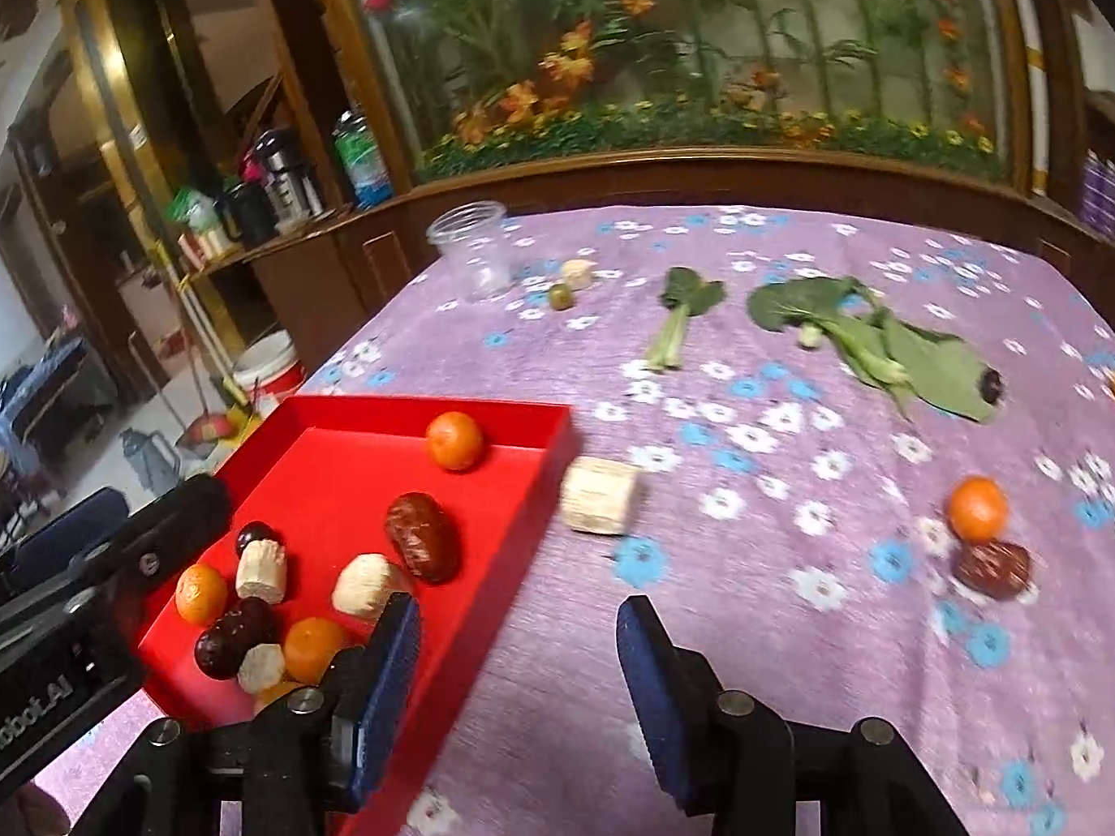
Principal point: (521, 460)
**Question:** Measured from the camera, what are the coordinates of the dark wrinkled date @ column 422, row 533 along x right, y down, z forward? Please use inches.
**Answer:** (-1.7, 1.1, 9.1)

